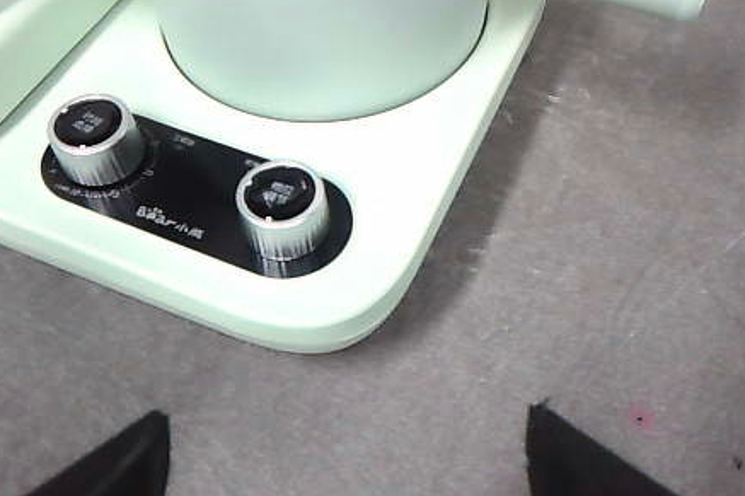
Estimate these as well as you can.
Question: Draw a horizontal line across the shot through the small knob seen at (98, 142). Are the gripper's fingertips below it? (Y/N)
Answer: Y

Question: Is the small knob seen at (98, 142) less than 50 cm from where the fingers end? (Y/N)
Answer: Y

